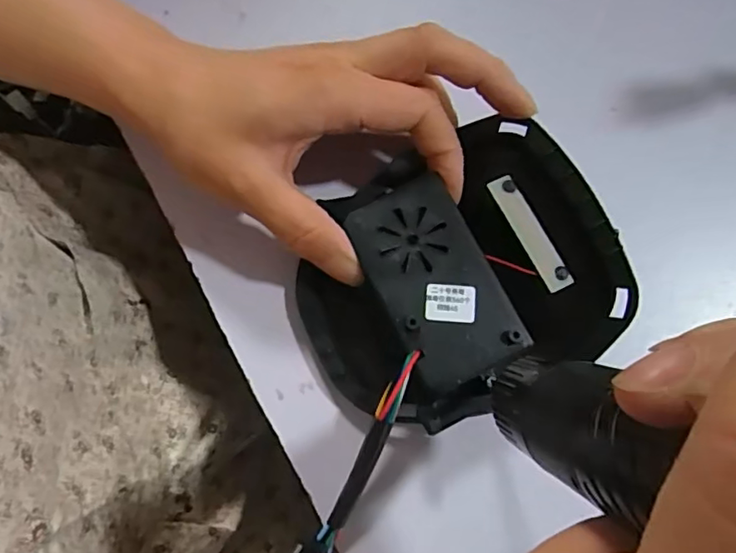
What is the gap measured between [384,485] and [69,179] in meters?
0.26

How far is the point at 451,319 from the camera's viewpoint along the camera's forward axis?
235 millimetres

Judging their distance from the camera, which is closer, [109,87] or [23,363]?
[23,363]

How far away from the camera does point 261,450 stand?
398mm

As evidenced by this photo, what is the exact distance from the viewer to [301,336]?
26.3 cm

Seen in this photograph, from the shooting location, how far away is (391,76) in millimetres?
240

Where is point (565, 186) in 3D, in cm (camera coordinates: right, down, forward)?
(8.1, -3.6, 23.4)

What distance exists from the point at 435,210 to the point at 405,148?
0.05 metres

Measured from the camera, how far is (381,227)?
0.808ft

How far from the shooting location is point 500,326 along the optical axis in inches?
9.19

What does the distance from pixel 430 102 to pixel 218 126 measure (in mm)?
87

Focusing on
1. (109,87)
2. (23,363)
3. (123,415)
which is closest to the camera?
(23,363)

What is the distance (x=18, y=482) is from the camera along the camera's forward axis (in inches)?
6.82

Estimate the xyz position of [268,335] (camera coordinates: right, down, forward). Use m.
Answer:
(-0.047, 0.028, 0.270)

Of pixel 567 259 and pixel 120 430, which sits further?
pixel 120 430

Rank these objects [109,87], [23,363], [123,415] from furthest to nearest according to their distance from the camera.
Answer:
[123,415]
[109,87]
[23,363]

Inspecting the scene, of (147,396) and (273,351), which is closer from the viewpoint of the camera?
(273,351)

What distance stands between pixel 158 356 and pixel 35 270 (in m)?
0.09

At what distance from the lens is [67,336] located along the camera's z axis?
10.42 inches

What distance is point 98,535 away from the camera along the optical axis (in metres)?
0.21

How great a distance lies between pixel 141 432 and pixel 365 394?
117mm

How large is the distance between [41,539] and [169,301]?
0.19 m

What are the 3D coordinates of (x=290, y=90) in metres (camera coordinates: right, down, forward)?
(-0.031, -0.074, 0.229)
